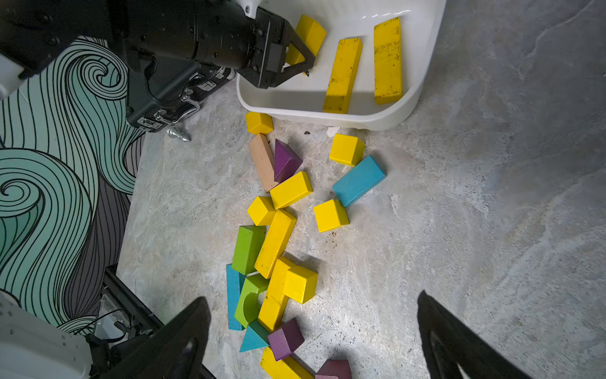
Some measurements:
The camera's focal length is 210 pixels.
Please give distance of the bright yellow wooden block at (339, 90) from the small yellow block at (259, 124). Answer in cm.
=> 13cm
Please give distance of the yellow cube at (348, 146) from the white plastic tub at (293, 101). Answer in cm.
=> 13cm
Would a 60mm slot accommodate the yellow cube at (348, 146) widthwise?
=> yes
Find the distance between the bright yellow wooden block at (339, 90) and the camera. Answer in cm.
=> The camera is 28cm from the bright yellow wooden block at (339, 90).
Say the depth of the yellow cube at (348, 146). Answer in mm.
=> 252mm.
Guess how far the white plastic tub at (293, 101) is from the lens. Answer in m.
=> Roughly 0.33m.
